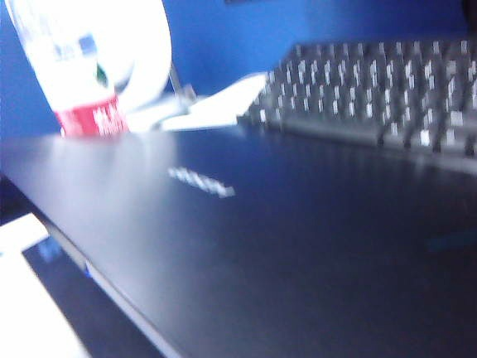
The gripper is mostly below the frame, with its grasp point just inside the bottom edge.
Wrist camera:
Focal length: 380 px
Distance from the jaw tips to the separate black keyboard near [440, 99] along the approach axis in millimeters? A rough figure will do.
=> 264 mm
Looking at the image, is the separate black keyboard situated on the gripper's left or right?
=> Right
